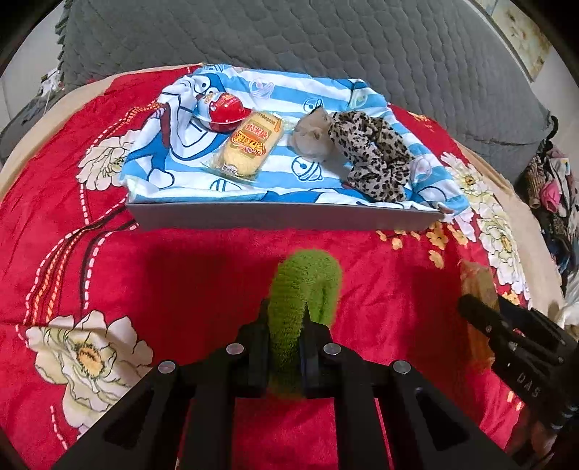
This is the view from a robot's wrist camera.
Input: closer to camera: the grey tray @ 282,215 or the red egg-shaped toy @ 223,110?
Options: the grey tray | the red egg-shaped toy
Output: the grey tray
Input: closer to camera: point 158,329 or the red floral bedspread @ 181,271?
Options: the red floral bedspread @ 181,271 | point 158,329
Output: point 158,329
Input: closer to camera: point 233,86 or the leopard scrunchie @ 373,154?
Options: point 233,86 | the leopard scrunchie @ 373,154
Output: the leopard scrunchie @ 373,154
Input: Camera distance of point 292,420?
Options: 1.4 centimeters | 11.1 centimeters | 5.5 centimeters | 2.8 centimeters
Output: 11.1 centimeters
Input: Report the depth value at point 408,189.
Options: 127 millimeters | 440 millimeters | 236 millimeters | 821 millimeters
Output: 236 millimeters
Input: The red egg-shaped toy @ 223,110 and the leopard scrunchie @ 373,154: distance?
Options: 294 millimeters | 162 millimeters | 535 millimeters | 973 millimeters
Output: 162 millimeters
